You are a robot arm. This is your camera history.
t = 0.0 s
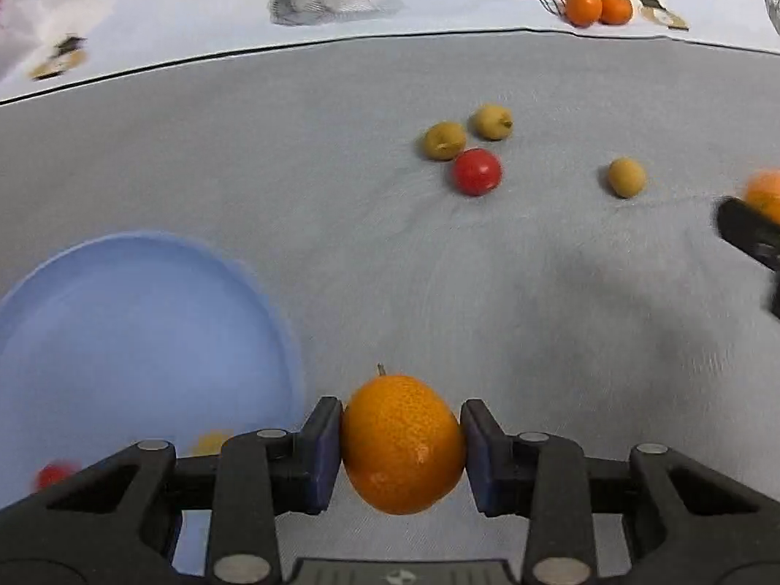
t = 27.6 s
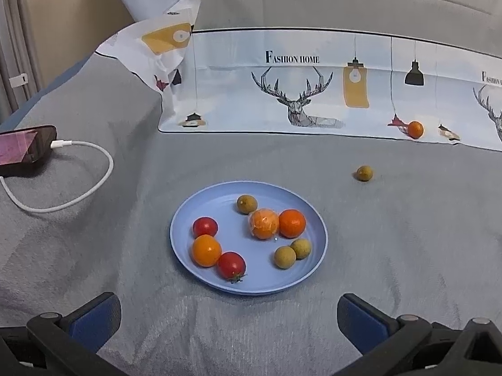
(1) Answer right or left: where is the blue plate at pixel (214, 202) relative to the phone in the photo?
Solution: right
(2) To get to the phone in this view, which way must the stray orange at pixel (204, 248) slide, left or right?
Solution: left
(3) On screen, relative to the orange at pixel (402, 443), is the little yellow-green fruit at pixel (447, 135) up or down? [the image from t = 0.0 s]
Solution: up
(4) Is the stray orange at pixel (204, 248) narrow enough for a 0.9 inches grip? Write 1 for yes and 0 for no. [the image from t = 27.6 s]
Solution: 0
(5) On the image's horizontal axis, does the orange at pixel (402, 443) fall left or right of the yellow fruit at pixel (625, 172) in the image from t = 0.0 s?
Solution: left
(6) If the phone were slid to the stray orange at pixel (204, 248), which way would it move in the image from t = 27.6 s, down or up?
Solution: down
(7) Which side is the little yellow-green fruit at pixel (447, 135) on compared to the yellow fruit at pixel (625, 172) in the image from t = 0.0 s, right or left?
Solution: left
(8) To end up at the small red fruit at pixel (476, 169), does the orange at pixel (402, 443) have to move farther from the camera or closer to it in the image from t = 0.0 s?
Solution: farther
